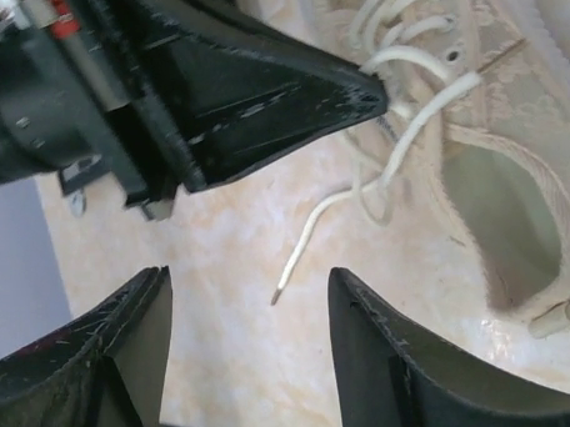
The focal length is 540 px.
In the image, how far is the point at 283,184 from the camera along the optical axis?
378mm

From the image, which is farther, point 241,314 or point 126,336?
point 241,314

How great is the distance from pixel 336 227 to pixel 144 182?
17.7 centimetres

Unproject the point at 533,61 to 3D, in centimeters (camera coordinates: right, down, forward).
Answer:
(9.2, -5.6, 20.2)

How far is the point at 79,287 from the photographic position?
642 mm

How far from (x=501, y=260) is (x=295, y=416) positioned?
0.851 ft

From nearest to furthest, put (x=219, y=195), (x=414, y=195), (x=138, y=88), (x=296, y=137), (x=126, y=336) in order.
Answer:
(x=126, y=336), (x=138, y=88), (x=296, y=137), (x=414, y=195), (x=219, y=195)

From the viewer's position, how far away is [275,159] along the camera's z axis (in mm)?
219

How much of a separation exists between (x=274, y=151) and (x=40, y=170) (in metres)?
0.097

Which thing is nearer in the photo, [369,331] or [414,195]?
[369,331]

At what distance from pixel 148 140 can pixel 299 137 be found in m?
0.059

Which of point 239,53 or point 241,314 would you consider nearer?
point 239,53

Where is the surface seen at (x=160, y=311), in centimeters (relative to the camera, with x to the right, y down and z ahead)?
(-3.0, 2.3, 12.8)

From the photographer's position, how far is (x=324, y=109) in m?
0.208

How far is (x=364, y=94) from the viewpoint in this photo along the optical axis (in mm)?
205

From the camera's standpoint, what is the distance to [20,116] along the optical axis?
0.196m

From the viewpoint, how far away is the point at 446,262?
304mm

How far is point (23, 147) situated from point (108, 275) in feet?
1.319

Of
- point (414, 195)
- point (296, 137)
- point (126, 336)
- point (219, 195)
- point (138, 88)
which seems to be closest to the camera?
point (126, 336)

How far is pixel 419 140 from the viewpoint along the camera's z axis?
218mm

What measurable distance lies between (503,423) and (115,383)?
6.5 centimetres

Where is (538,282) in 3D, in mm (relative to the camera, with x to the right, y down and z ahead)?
(89, 24, 195)

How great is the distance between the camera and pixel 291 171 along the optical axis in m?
0.369
